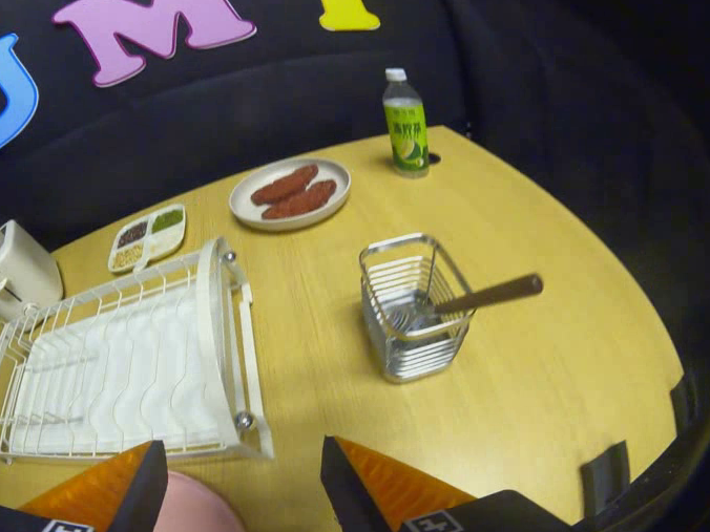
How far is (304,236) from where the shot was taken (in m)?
0.48

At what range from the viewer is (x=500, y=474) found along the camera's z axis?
0.696ft

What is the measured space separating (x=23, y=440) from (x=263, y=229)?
0.50 metres

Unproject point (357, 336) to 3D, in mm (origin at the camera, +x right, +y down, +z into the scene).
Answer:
(4, 79, 337)

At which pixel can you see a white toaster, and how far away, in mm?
(14, 272), 340 mm

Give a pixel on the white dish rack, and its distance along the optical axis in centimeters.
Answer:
(119, 373), 30.9 centimeters

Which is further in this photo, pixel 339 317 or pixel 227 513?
pixel 339 317

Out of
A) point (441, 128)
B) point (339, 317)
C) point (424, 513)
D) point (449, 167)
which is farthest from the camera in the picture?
point (441, 128)

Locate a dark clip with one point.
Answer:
[604,477]

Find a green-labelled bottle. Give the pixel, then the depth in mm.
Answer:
(405, 125), 488 mm

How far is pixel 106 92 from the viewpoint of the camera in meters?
0.47

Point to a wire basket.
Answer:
[410,309]

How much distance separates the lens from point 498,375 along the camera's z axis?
0.939 ft

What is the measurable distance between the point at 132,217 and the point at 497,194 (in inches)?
27.81

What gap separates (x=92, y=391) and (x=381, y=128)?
2.799ft

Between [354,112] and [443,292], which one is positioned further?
[354,112]

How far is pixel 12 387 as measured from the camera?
28.9cm

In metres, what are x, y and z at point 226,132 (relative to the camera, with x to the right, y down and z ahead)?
(-0.248, -0.338, 0.654)

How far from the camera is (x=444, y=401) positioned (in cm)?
27.2

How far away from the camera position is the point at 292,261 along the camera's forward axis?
440 mm

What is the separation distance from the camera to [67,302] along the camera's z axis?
1.182 ft

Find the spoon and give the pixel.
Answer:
(486, 295)

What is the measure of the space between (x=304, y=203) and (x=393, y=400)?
35.7 centimetres
